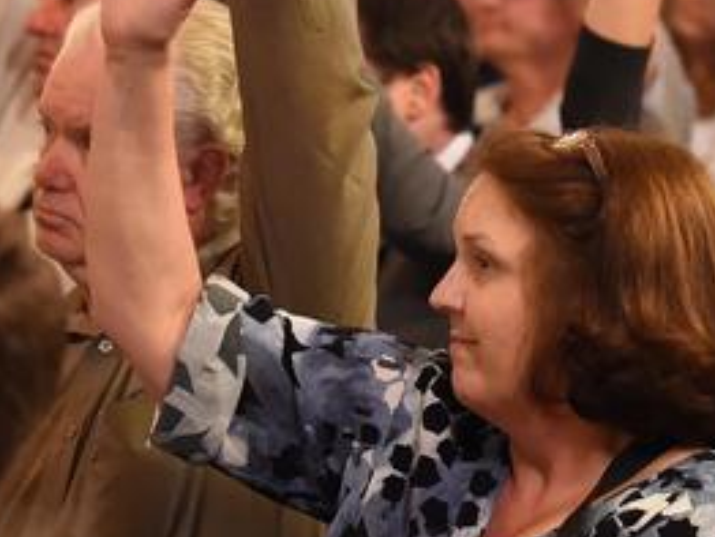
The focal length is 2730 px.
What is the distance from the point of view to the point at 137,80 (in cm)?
216

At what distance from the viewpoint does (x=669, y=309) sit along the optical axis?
211 centimetres

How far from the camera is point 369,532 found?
2.20m

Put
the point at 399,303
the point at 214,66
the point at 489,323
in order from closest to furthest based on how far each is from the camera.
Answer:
the point at 489,323 → the point at 214,66 → the point at 399,303

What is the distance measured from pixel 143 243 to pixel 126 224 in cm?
2

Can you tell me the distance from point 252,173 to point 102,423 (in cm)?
28

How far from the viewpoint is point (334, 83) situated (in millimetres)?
2320

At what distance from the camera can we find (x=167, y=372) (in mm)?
2205

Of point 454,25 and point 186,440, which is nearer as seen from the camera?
point 186,440

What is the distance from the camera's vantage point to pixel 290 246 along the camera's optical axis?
237 centimetres

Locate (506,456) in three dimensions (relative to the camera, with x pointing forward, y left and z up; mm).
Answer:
(2245, -122, -154)

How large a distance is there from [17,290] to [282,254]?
31.8 inches

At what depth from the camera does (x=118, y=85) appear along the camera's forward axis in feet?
7.11

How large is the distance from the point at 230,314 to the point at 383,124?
3.28 ft

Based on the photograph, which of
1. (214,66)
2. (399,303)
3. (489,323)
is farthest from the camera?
(399,303)

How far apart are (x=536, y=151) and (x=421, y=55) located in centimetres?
142

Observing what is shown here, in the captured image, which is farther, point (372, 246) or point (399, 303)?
point (399, 303)

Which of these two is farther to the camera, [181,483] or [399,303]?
[399,303]

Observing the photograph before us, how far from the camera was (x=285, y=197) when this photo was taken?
2.34 metres

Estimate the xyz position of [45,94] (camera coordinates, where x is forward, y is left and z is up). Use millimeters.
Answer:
(2506, 286, 160)

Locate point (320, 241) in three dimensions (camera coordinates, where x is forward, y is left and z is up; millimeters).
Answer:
(2364, 32, 24)

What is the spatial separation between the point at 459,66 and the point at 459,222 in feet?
4.79

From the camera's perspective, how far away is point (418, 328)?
3.45 metres
